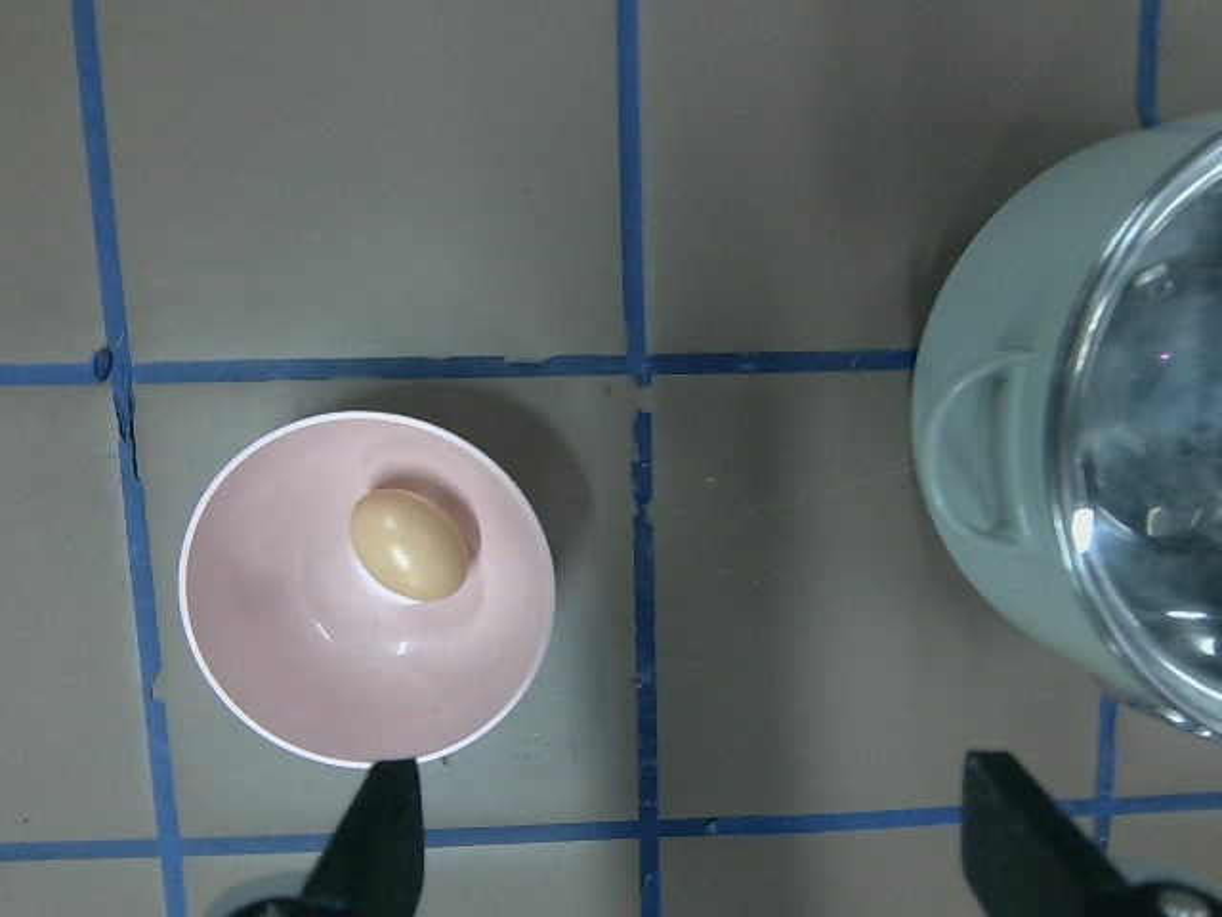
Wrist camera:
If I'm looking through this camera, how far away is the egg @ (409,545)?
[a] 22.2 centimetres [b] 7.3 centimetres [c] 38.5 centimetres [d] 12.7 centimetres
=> [c] 38.5 centimetres
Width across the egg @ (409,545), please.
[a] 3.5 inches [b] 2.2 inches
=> [b] 2.2 inches
